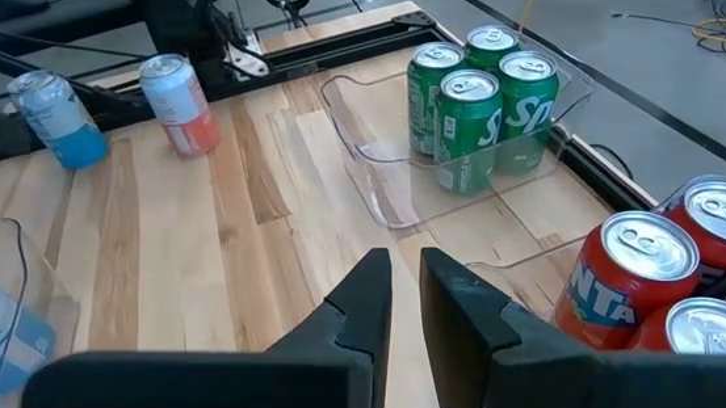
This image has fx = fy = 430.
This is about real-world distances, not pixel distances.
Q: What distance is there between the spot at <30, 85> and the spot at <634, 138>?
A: About 2.076 meters
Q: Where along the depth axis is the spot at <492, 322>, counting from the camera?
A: About 0.068 meters
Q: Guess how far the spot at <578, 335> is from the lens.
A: About 0.314 meters
